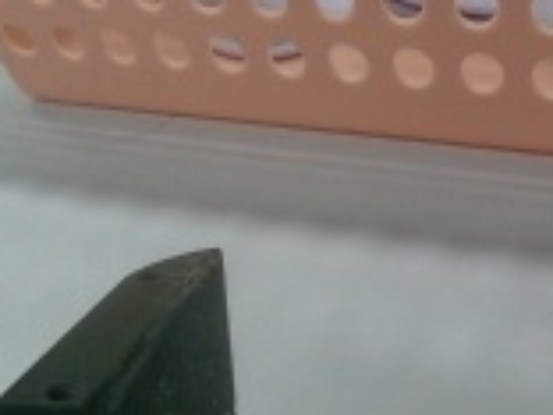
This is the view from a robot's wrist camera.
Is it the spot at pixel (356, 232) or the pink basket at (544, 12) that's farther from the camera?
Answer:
The spot at pixel (356, 232)
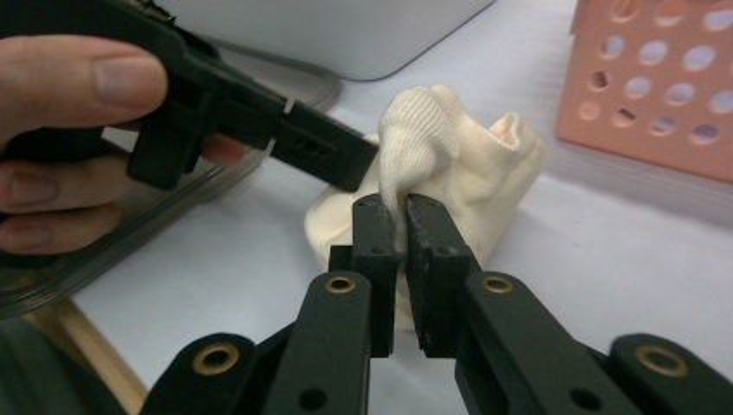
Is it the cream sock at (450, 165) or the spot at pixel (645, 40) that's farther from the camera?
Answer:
The spot at pixel (645, 40)
